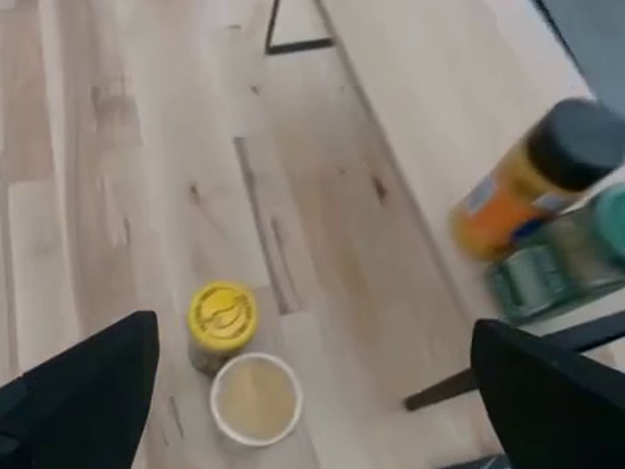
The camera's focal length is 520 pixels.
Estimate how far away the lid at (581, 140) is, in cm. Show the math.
Actual size ≈ 4.8 cm
Opposite edges: (546, 176), (612, 110)
Apparent size = sqrt((612 - 546)^2 + (176 - 110)^2) = 93 px
Depth = focal length * actual size / apparent size = 520 * 4.8 / 93 = 26.8 cm
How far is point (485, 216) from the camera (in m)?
0.314
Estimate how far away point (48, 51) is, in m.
0.558
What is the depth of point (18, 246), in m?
0.464
